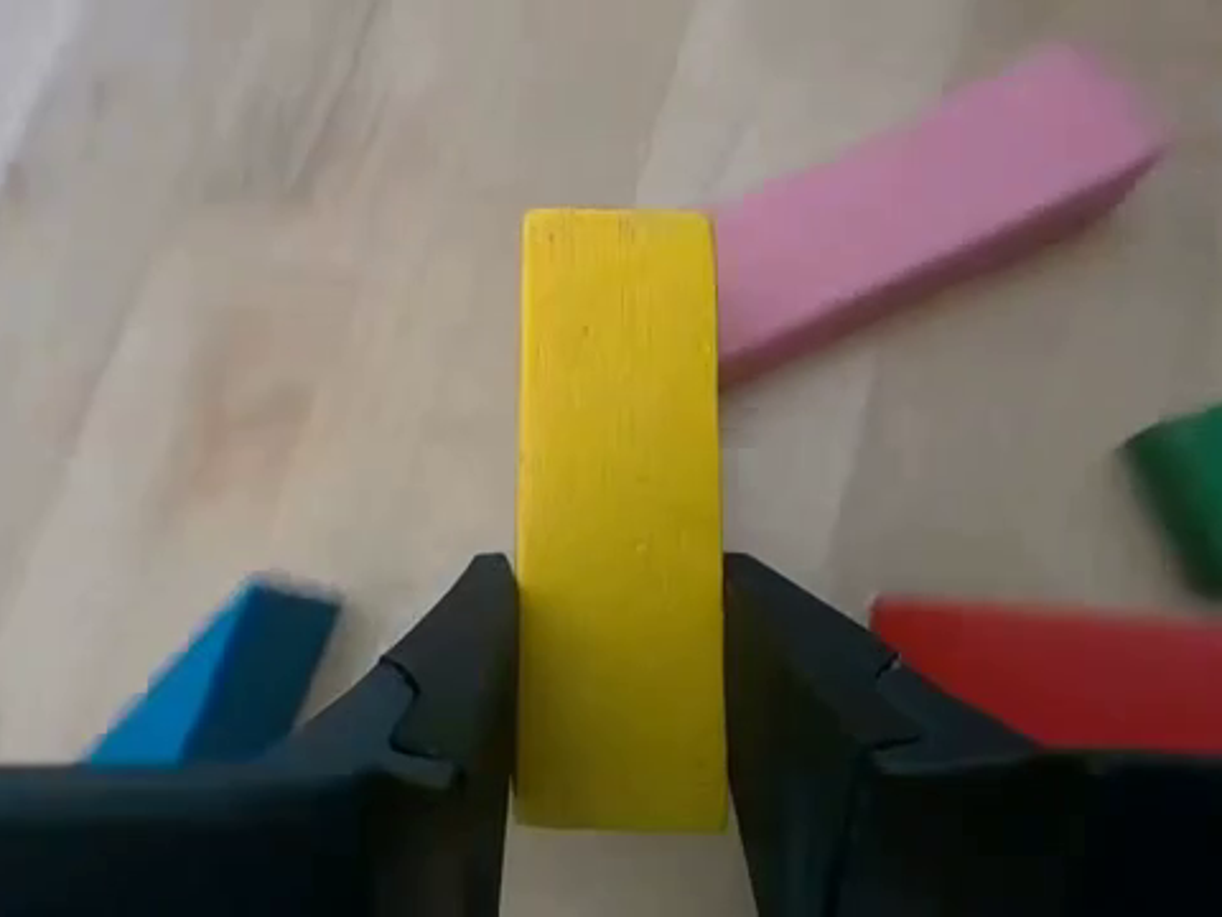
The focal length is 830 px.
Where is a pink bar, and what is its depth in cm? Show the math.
Position in the image: (922, 210)
Endpoints: (885, 134), (951, 280)
Span in pixels = sqrt((951 - 885)^2 + (280 - 134)^2) = 160 px
Real span ≈ 2.5 cm
Distance from the camera = focal length * real span / span in pixels = 830 * 2.5 / 160 = 13.0 cm
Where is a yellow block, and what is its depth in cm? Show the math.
Position in the image: (619, 485)
Endpoints: (621, 210), (621, 831)
Span in pixels = 831 - 210 = 621 px
Real span ≈ 7.4 cm
Distance from the camera = focal length * real span / span in pixels = 830 * 7.4 / 621 = 9.9 cm
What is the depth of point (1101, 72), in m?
0.137
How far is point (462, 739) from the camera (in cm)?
6.3
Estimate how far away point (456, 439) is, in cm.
14.5
